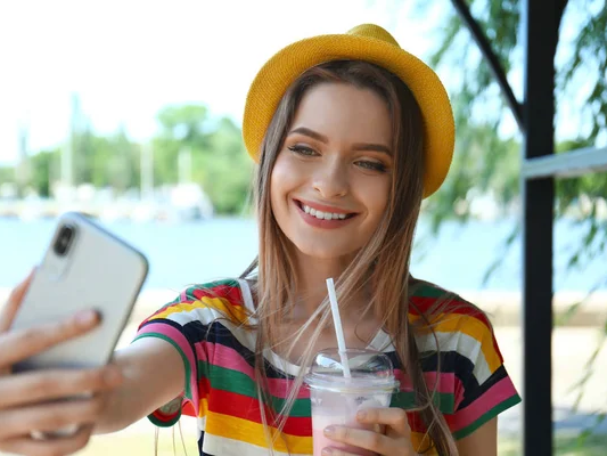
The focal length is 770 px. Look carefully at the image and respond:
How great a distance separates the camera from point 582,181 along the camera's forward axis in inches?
123

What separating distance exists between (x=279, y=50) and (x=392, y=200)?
1.08 ft

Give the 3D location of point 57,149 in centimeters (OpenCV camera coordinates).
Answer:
(-1005, -319, 3185)

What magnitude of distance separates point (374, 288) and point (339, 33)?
461mm

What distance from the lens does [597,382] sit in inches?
234

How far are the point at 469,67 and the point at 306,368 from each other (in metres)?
2.91

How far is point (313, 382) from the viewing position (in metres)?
0.98

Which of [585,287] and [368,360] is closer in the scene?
[368,360]

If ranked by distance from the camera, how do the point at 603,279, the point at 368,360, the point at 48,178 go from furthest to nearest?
1. the point at 48,178
2. the point at 603,279
3. the point at 368,360

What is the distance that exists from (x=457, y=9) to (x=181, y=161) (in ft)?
90.6

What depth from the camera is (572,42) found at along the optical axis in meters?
2.86

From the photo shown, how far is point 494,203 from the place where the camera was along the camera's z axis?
16.0 ft

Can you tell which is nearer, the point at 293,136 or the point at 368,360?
the point at 368,360

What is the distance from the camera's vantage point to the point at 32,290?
716 mm

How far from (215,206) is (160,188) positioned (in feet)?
8.68

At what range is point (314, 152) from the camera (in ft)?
4.39

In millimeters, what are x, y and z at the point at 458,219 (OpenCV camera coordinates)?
(869, -48, 4332)

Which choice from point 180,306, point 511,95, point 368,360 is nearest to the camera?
point 368,360

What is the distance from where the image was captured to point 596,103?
8.48 feet

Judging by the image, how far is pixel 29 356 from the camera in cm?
69

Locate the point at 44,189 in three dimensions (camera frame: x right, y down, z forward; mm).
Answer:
(-9448, -1395, 28491)

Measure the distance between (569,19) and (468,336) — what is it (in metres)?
2.05
